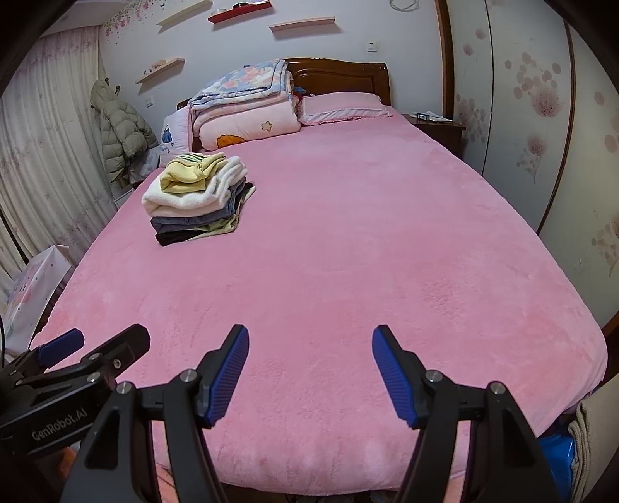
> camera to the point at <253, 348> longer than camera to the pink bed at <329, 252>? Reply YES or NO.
NO
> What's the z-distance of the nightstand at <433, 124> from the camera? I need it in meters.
1.354 meters
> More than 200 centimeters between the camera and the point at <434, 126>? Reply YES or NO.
NO
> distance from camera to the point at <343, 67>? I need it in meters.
1.339 meters
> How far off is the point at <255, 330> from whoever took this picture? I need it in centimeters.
37.8 centimeters
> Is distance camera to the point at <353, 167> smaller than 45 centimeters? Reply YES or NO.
NO
